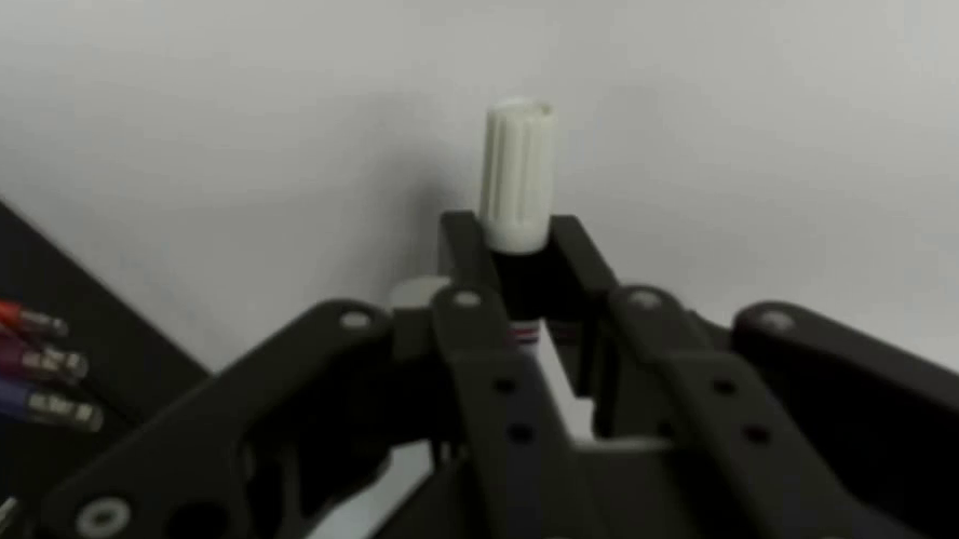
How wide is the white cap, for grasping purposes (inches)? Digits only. 0.6
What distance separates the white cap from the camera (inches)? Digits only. 6.2
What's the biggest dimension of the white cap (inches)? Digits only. 1.2
